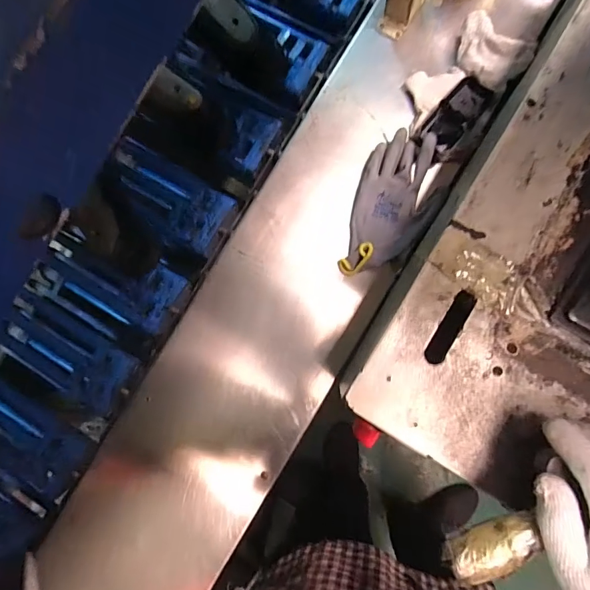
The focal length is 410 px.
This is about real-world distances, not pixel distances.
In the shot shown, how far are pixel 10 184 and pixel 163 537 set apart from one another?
20.97 inches

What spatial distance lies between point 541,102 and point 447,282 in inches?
8.34

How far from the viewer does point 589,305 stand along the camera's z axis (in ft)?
1.24

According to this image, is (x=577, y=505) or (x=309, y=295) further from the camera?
(x=309, y=295)

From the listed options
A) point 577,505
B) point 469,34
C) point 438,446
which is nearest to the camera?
point 577,505

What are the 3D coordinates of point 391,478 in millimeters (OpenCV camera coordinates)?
(297, 566, 1257)

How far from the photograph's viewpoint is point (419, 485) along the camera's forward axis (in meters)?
1.20

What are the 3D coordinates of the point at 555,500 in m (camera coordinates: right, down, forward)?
(0.188, 0.149, 0.295)

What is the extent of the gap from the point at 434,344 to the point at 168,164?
17.98 inches

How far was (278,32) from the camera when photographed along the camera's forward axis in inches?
25.01

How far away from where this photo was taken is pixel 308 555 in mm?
576

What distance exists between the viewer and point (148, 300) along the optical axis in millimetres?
616

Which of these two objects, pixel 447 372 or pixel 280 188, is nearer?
pixel 447 372

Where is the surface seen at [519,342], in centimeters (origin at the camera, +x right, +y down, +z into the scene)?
(21.5, 4.6, 39.1)

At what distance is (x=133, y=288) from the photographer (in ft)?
2.02

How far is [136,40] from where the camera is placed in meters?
0.22

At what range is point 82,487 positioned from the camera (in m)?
0.57

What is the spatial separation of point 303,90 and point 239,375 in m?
0.44

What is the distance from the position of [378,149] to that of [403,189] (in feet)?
0.22

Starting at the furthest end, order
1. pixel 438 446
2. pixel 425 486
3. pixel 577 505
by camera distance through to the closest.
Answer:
pixel 425 486, pixel 438 446, pixel 577 505

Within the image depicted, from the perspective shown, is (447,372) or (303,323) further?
(303,323)

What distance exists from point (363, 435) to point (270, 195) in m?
0.34

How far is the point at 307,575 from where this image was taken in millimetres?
530
